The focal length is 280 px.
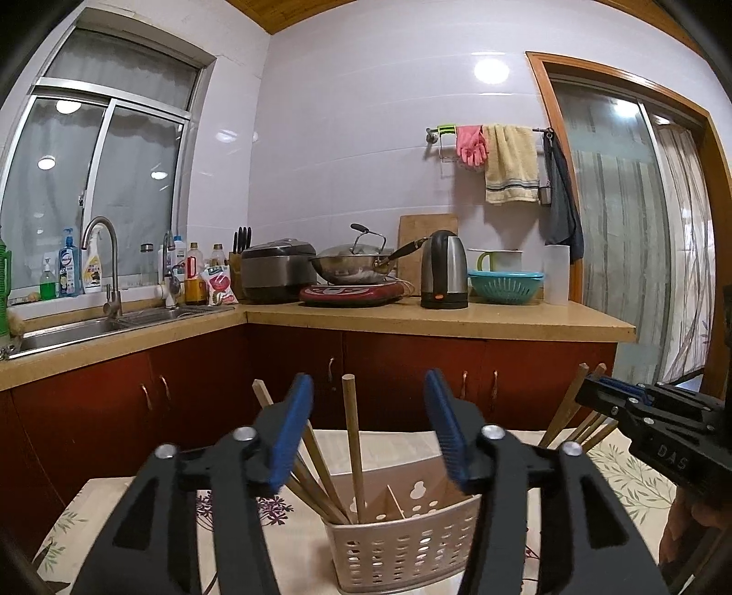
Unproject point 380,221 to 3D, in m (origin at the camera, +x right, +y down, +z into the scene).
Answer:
(0.057, -0.399, 1.251)

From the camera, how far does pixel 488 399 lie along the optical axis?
2.039 ft

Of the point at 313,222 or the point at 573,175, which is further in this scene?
the point at 313,222

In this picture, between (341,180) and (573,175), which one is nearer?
(573,175)

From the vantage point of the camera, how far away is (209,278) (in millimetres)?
1033

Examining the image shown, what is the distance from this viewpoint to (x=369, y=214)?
1265 millimetres

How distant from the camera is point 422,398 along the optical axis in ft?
2.23

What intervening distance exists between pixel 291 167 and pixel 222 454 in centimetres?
161.6

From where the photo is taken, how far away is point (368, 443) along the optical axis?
1.633ft

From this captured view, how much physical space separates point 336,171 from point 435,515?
1.43 m

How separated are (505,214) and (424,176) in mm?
397

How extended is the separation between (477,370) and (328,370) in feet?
1.34

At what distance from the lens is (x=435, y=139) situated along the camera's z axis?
1.08 m

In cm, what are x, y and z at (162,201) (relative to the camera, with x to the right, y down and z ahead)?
(-110.0, -56.8, 112.1)

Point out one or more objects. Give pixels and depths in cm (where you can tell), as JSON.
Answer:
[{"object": "sink", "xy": [69, 330]}, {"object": "beige perforated utensil holder", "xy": [403, 545], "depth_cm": 16.1}, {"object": "counter", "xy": [458, 316], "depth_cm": 68.0}]

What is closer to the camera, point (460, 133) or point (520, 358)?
point (520, 358)

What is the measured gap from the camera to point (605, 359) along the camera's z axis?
49.8cm

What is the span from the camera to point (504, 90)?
926 mm
